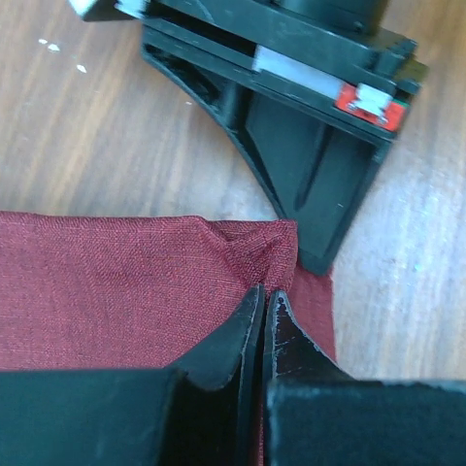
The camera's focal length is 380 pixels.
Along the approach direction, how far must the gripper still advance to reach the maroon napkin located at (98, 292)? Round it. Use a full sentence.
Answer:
Projected onto the approach axis, the distance from the fingertips to the maroon napkin located at (98, 292) comes to 2 centimetres.
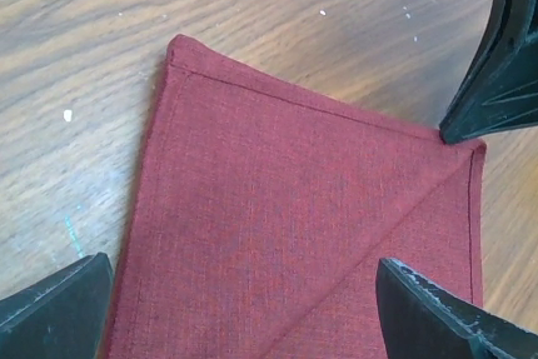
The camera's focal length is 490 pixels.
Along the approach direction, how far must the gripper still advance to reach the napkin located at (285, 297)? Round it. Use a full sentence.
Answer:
Projected onto the approach axis, the distance from the fingertips to the napkin located at (285, 297) comes to 6 centimetres.
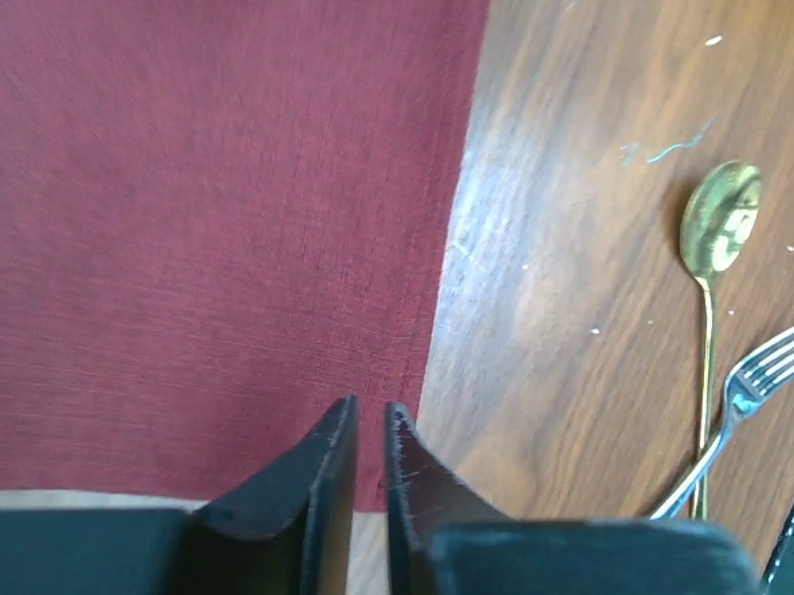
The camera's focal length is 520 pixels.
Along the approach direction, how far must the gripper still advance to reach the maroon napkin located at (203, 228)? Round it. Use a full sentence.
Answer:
Projected onto the approach axis, the distance from the fingertips to the maroon napkin located at (203, 228) comes to 8 centimetres.
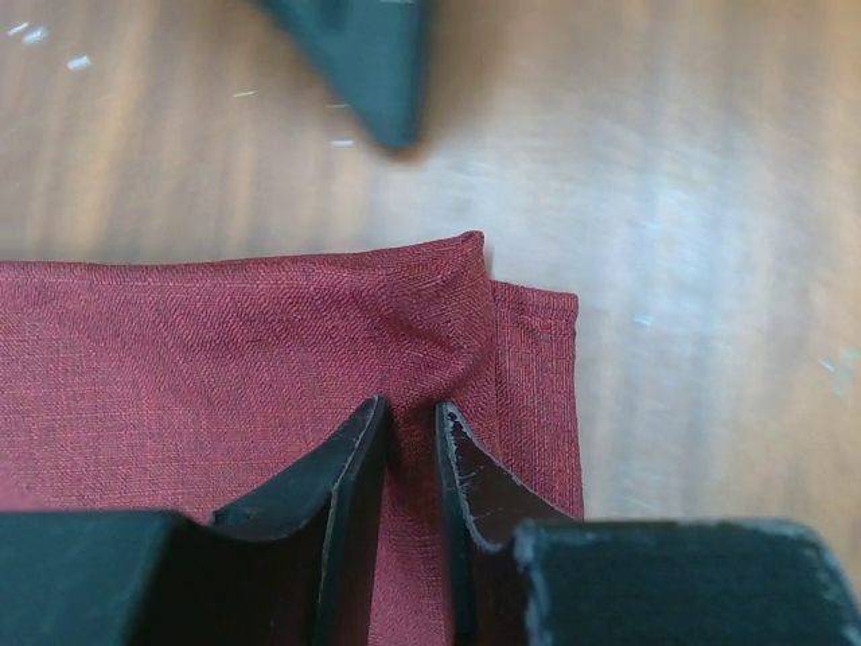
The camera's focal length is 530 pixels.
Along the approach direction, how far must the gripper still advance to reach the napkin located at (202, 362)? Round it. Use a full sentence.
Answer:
Projected onto the approach axis, the distance from the fingertips to the napkin located at (202, 362) comes to 2 centimetres.
